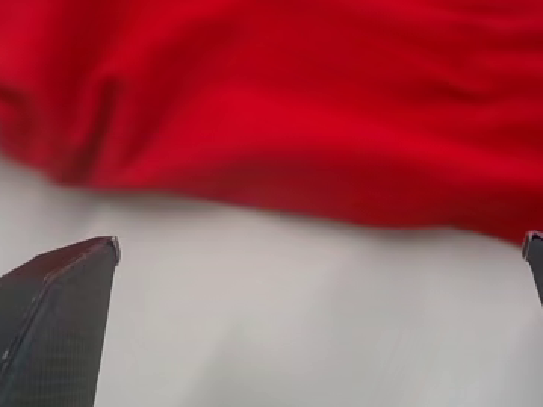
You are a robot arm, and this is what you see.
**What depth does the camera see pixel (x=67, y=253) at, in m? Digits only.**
0.088

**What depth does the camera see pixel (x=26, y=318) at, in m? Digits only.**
0.066

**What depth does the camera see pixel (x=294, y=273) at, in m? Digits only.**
0.136

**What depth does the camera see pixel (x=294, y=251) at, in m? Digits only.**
0.137

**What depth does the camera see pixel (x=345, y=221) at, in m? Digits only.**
0.138

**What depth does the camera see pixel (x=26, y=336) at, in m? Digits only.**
0.064

